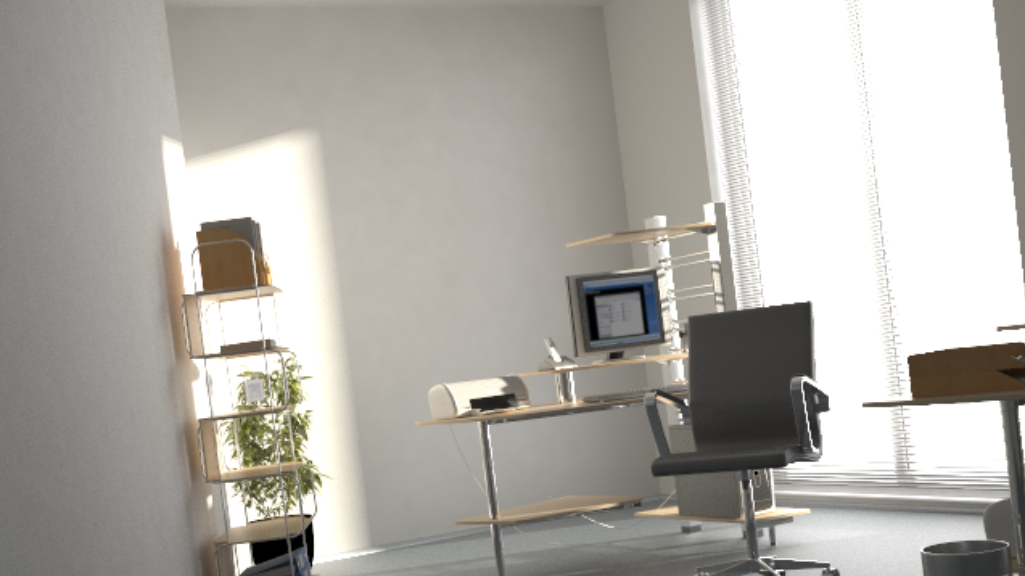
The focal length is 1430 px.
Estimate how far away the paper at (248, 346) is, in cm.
602.8
